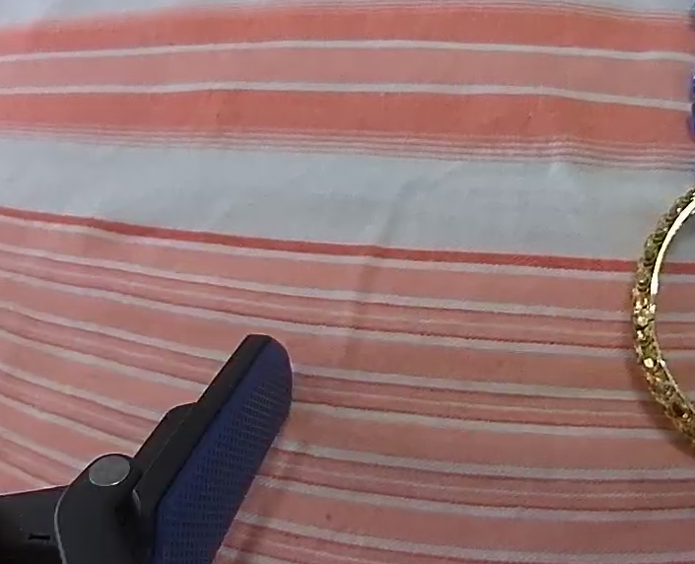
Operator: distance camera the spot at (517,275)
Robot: approx. 12.5 centimetres
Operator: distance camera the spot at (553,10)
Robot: approx. 15.2 centimetres
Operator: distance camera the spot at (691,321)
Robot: approx. 11.0 centimetres
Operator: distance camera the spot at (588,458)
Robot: approx. 10.6 centimetres
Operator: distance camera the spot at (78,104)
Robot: approx. 18.5 centimetres
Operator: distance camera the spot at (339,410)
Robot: approx. 12.3 centimetres
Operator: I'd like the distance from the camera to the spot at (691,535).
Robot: approx. 9.4 centimetres
